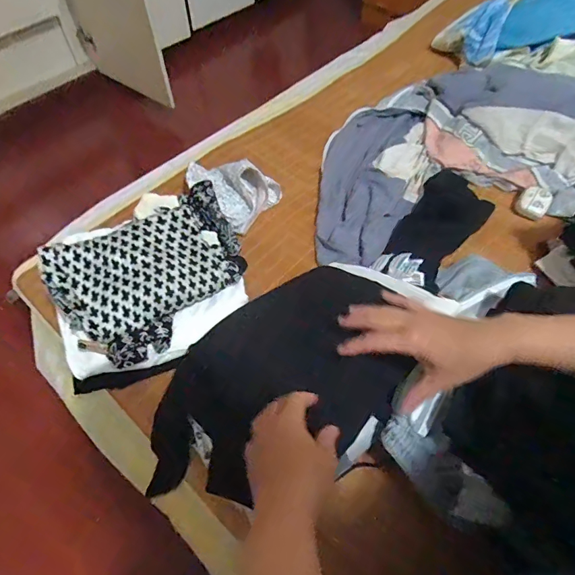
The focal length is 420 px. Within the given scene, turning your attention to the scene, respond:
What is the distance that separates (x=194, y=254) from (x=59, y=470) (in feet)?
3.03

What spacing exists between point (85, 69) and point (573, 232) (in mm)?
1906

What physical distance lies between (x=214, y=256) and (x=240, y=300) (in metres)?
0.07

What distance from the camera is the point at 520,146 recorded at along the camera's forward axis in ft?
2.53

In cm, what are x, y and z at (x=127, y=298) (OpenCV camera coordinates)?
(-20.2, 1.3, 52.5)

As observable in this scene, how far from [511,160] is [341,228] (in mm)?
355

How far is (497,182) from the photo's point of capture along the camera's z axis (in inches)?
30.73

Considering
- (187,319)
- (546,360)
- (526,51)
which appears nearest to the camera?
(546,360)

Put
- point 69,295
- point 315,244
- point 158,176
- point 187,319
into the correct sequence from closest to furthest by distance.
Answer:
point 69,295
point 187,319
point 315,244
point 158,176

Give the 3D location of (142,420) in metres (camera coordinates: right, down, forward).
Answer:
(-0.196, 0.180, 0.565)

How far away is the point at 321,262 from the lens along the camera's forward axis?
679mm

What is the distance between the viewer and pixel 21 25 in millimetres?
1548

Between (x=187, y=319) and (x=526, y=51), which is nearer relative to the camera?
(x=187, y=319)

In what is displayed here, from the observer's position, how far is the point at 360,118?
0.90 m

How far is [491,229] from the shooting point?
0.74 metres

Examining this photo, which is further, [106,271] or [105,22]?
[105,22]

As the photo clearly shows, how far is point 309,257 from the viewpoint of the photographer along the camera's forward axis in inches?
27.53

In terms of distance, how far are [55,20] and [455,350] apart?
1913 mm

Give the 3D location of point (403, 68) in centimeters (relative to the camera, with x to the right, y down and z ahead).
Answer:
(29.5, -55.8, 105.5)

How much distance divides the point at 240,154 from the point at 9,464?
3.399ft

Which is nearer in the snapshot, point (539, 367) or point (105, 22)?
point (539, 367)

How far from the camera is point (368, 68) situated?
1038mm

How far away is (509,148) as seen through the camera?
775 millimetres
